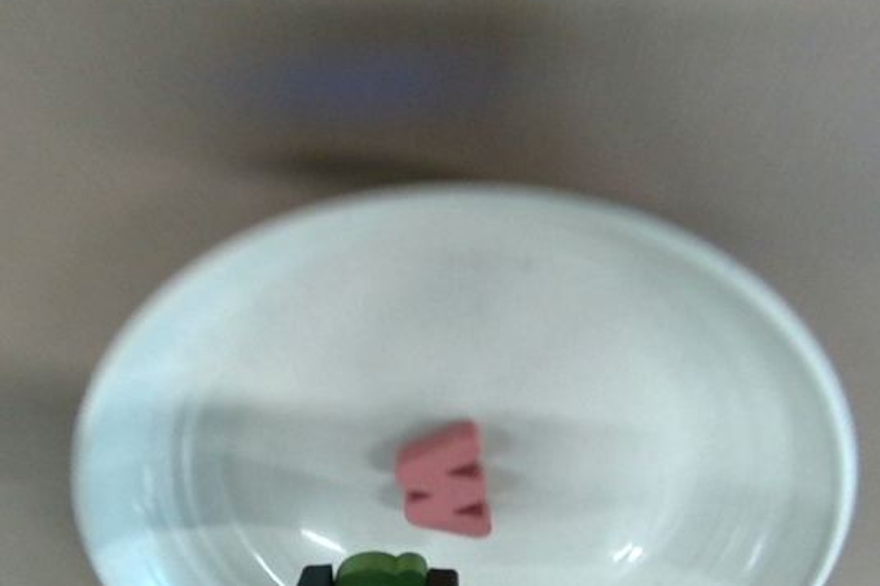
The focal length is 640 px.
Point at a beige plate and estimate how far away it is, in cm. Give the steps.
Pixel: (224, 356)
Endpoints: (83, 406), (855, 473)
Span in the image = √((855 − 83)² + (473 − 406)²) = 775 px
Real span ≈ 18.5 cm
Depth = focal length × real span / span in the image = 640 × 18.5 / 775 = 15.3 cm
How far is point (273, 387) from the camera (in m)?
0.17
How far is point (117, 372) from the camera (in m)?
0.15
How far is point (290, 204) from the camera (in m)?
0.15
